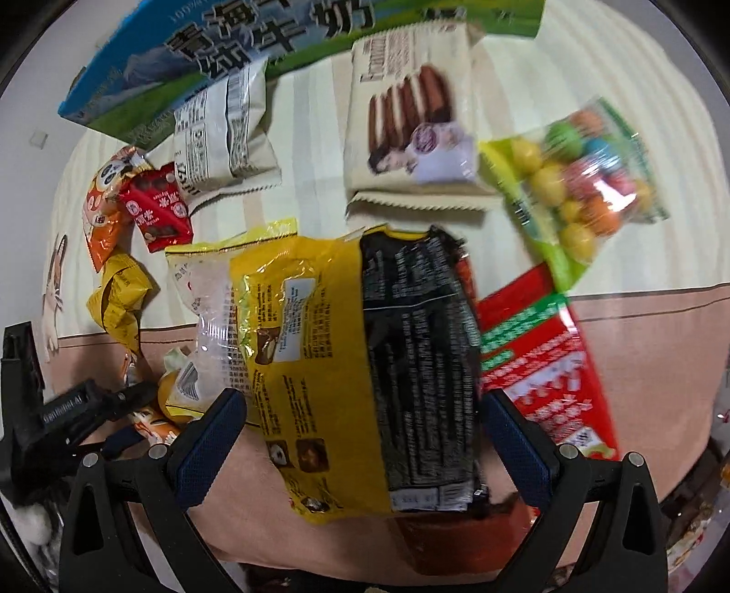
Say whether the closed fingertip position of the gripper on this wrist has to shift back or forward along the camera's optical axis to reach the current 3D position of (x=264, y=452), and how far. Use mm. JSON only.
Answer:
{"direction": "forward", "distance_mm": 39}

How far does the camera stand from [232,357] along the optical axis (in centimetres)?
14.3

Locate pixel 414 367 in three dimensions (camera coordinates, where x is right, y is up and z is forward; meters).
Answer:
(0.020, -0.024, 0.117)

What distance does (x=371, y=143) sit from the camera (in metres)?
0.124

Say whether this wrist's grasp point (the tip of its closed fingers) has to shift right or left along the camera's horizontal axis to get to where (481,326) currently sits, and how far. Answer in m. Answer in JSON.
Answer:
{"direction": "right", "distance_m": 0.054}

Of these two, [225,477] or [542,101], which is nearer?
[542,101]

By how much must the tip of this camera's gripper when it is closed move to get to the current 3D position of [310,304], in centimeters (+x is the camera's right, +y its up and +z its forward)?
(-2.8, 4.0, 0.3)

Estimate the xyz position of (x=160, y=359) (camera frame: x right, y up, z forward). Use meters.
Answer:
(-0.179, -0.041, 0.196)

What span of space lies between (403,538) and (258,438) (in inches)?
4.90

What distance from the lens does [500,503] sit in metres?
0.130

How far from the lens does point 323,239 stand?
0.147 m

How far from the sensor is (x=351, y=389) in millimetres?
122

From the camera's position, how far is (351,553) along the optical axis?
0.160 m

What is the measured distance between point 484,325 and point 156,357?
0.255m

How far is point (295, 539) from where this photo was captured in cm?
17.0

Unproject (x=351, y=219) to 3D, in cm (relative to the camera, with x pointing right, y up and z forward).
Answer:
(-0.8, 4.9, 14.4)

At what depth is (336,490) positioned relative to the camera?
0.130 m

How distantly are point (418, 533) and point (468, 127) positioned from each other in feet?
0.775

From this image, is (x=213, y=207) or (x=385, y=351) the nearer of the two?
(x=385, y=351)

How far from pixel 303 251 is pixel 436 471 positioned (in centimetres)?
13.1

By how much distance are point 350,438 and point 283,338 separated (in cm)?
5.7

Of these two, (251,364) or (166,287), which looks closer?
(251,364)

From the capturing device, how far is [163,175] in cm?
15.6

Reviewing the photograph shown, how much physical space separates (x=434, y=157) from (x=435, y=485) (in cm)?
15.9

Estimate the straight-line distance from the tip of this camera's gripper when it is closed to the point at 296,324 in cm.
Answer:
4.6
